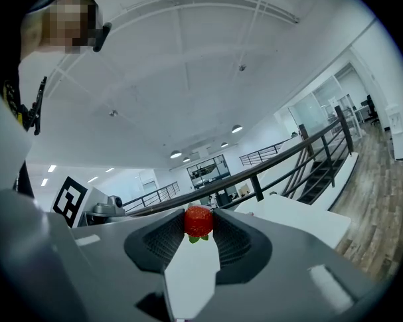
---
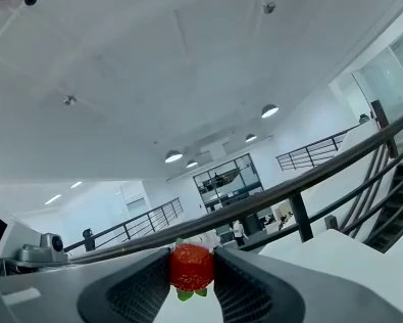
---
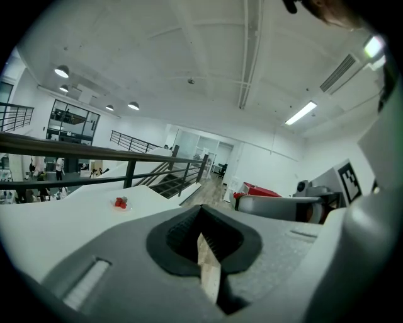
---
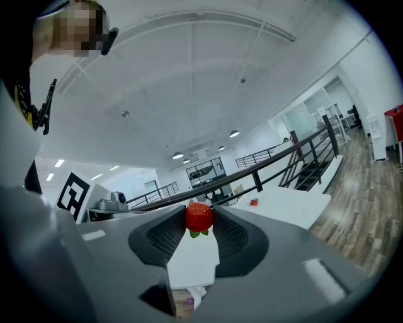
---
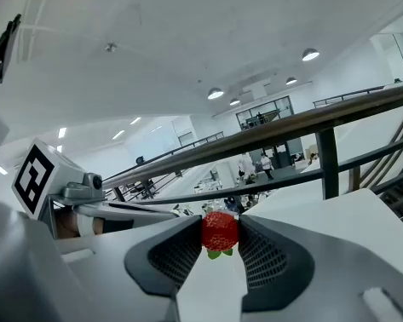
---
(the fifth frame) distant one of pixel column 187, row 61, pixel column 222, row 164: pixel column 222, row 164
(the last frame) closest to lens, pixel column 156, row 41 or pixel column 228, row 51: pixel column 156, row 41
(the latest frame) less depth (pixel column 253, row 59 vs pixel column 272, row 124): pixel column 272, row 124
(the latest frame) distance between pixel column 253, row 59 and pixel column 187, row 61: 2.56 m
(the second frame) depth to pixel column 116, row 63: 2.27 m
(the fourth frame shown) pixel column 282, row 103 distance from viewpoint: 2.61 m
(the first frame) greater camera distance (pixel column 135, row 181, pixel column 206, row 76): pixel column 135, row 181
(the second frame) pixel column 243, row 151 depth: 8.15 m
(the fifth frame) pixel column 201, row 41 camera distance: 2.59 m
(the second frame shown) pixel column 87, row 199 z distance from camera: 5.60 m
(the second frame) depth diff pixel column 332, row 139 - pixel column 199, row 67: 0.53 m
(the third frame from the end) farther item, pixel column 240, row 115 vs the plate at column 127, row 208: pixel column 240, row 115
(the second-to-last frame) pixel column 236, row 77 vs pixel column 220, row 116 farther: pixel column 220, row 116
